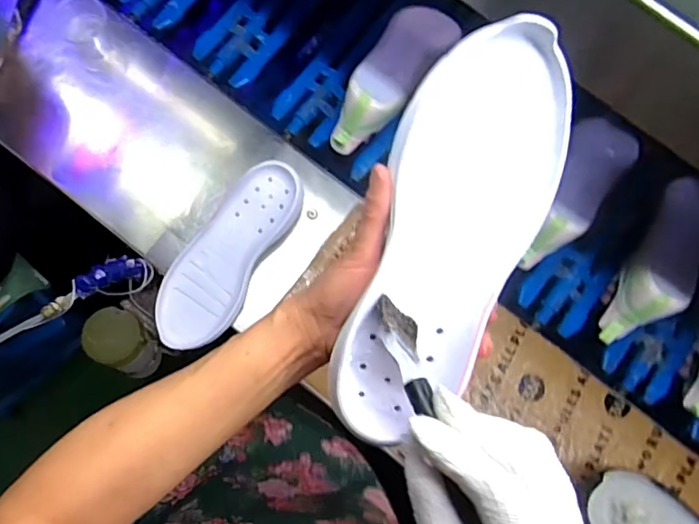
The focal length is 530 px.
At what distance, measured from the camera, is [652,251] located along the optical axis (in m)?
0.706

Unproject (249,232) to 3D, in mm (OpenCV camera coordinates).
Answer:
(-125, -35, 643)

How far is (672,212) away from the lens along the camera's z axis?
70.2 centimetres

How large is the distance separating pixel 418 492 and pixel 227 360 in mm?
145

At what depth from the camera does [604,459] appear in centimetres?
64.3

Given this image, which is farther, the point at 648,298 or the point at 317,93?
the point at 317,93

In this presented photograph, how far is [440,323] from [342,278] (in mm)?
70

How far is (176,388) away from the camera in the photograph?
330 millimetres

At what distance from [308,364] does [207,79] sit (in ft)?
1.638

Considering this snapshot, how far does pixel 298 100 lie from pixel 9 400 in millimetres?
893

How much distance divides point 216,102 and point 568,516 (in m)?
0.644

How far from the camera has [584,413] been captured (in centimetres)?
65.5

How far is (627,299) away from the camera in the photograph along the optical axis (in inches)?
26.26

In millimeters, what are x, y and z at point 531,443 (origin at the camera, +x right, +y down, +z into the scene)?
(102, 105, 309)

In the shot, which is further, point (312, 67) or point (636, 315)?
point (312, 67)

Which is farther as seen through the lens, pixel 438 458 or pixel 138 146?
pixel 138 146

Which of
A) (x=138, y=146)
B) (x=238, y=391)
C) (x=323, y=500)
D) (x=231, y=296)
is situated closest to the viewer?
(x=238, y=391)

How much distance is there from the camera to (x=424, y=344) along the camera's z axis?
1.157 feet

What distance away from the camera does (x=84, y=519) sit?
0.961 feet

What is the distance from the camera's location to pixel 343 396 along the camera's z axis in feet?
1.096

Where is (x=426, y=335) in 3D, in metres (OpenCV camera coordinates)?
(0.049, 0.049, 0.352)

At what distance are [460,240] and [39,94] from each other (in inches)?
26.15

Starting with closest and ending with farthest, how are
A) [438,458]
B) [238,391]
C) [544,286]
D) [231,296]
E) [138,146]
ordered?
[438,458], [238,391], [231,296], [544,286], [138,146]
